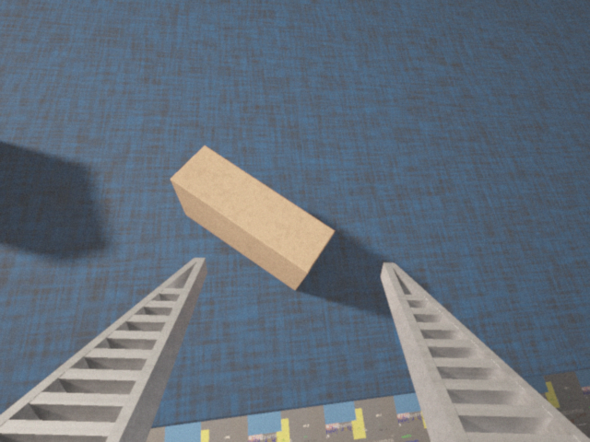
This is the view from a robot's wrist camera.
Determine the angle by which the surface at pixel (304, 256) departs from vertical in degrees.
90
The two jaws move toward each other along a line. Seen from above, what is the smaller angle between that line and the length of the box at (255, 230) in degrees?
32
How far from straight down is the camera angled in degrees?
24
